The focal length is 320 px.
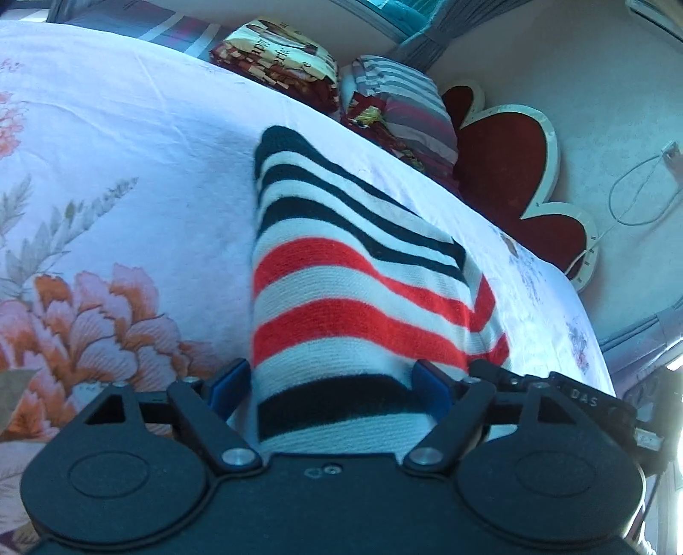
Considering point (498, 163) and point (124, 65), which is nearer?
point (124, 65)

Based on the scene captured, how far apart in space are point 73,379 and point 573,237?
1.358 metres

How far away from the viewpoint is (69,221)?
0.123 m

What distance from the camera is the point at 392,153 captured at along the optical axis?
114.6cm

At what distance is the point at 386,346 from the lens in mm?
137

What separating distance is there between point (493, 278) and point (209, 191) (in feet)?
1.295

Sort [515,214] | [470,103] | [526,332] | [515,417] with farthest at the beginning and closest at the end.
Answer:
[470,103]
[515,214]
[526,332]
[515,417]

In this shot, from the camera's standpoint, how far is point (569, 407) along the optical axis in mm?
71

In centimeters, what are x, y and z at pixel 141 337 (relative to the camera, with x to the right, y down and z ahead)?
(-8.7, 2.1, 12.5)

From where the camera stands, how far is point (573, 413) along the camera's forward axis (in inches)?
2.68

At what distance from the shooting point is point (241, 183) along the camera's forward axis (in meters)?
0.217

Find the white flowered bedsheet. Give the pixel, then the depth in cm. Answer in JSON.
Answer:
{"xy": [128, 139], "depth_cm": 17.0}

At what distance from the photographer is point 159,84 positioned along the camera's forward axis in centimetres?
21.4

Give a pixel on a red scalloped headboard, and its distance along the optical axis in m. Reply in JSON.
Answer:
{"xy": [511, 171], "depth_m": 1.212}

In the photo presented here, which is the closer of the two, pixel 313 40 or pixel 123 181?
pixel 123 181

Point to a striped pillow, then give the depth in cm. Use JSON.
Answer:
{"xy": [401, 101], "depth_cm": 110.4}

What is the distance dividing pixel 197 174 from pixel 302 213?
9.1cm

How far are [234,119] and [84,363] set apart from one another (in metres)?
0.239

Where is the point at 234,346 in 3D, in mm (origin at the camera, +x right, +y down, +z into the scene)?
(-49, 28, 152)

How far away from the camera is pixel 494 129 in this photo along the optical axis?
130.5 centimetres
